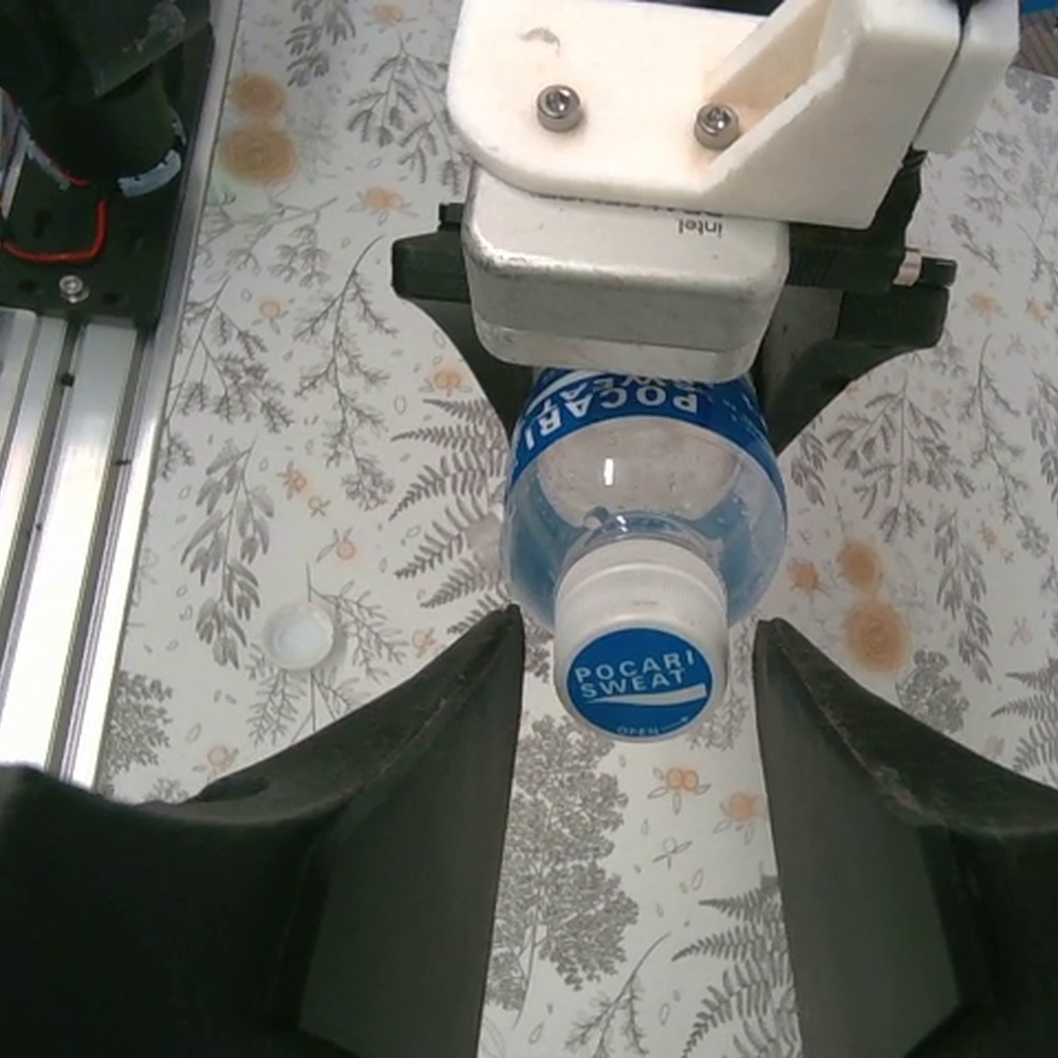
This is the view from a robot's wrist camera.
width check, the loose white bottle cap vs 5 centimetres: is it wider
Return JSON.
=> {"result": false}
